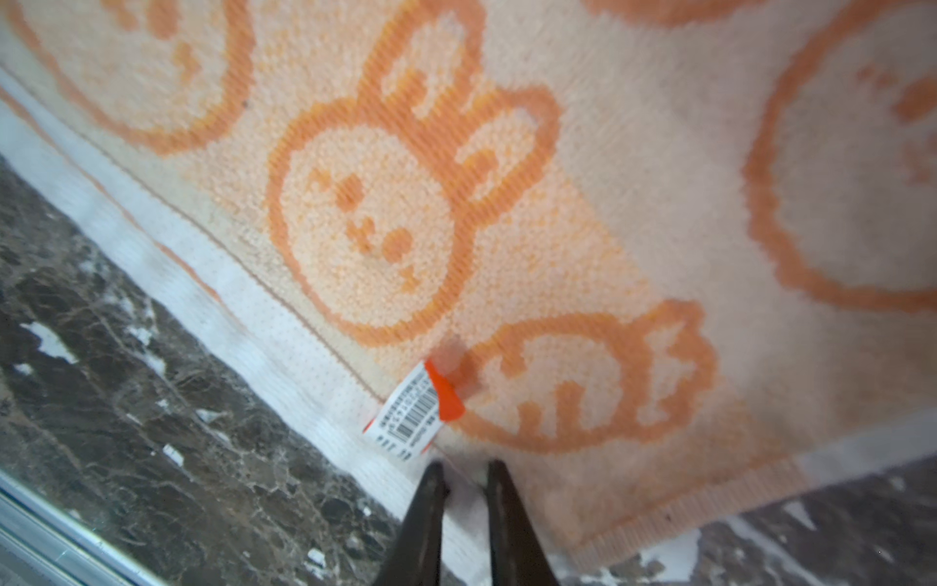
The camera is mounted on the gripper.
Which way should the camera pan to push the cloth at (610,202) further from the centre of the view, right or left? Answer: left
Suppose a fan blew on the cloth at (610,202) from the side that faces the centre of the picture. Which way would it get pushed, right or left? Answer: right
